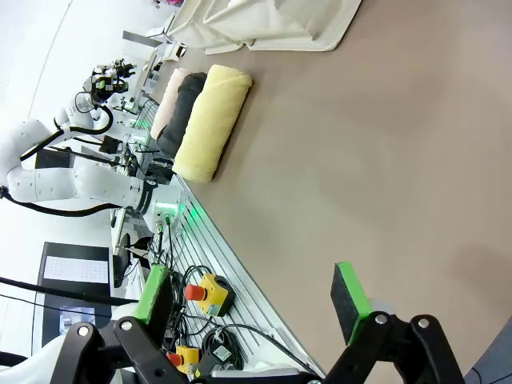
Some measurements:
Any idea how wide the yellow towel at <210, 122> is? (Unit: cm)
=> 7.8cm
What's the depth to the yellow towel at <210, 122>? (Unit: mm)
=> 476mm
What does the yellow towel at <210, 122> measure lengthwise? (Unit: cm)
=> 20.8cm
